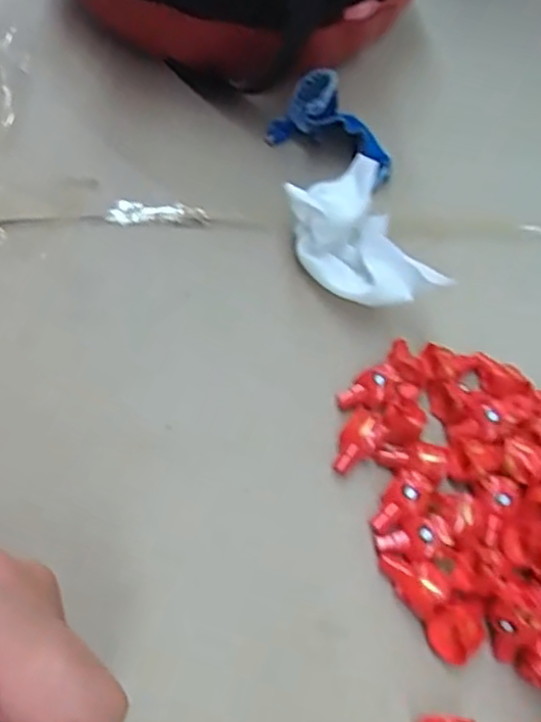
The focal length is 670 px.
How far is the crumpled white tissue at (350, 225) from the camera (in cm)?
29.4
